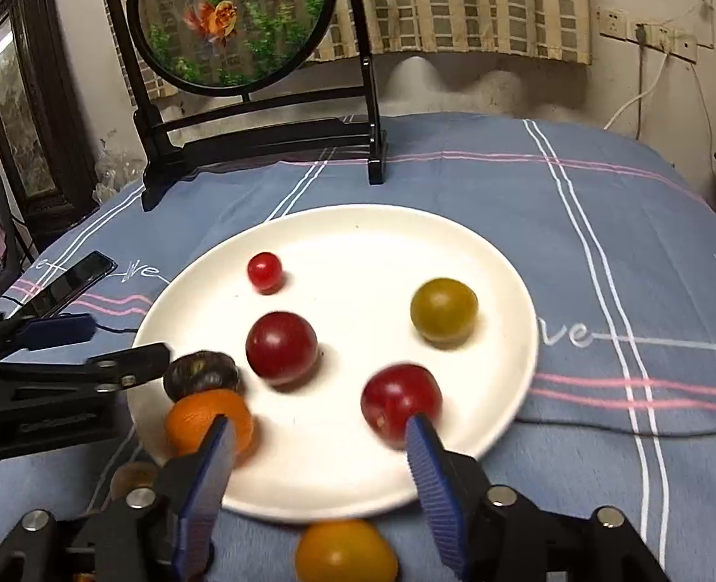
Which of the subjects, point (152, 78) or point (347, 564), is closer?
point (347, 564)

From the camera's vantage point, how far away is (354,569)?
0.393 feet

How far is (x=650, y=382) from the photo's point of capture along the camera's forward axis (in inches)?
7.21

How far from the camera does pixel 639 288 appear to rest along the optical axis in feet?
0.793

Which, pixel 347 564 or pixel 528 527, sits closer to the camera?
pixel 528 527

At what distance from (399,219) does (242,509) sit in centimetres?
24.2

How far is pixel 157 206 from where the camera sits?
502mm

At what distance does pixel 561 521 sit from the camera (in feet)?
0.227

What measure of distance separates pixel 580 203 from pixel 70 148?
1696mm

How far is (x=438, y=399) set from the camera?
0.565 ft

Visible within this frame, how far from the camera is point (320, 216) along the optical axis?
0.328 metres

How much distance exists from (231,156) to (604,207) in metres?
0.488

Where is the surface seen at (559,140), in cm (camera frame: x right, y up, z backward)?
(28.7, 21.6, -46.7)

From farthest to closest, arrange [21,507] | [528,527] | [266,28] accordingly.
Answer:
[266,28] → [21,507] → [528,527]

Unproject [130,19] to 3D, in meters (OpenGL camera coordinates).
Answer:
(-0.315, 0.410, -0.389)

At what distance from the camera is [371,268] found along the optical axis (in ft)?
0.980

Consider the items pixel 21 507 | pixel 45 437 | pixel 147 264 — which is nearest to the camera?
pixel 45 437

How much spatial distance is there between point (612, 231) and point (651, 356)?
0.482 ft

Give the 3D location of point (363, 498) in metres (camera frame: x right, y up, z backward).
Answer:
(0.004, -0.086, -0.146)

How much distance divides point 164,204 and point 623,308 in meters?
0.546

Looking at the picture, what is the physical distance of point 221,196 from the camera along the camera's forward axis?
0.462 m

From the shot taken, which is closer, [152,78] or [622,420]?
[622,420]

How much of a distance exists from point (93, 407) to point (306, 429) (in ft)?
0.378
